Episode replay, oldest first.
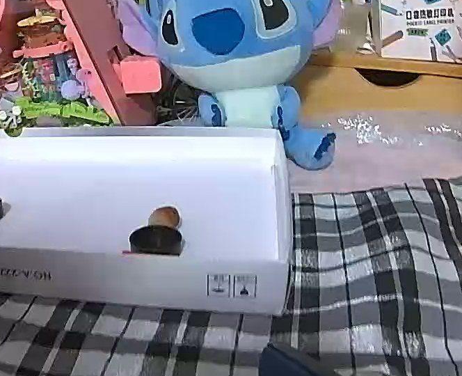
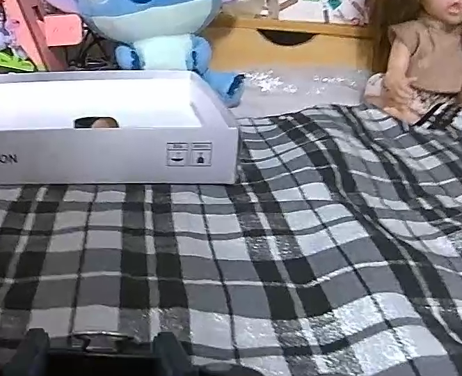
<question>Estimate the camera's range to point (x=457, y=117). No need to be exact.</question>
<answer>Approximately 517mm.</answer>
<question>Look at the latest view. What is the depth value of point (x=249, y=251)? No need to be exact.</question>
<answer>Approximately 249mm.</answer>
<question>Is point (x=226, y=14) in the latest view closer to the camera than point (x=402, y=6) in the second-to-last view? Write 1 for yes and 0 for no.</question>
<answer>0</answer>
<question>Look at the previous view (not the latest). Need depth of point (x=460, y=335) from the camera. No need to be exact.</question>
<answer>Approximately 267mm.</answer>
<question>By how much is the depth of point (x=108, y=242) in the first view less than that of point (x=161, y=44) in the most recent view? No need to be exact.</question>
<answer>159mm.</answer>
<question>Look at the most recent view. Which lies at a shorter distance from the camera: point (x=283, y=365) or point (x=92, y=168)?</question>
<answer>Point (x=283, y=365).</answer>
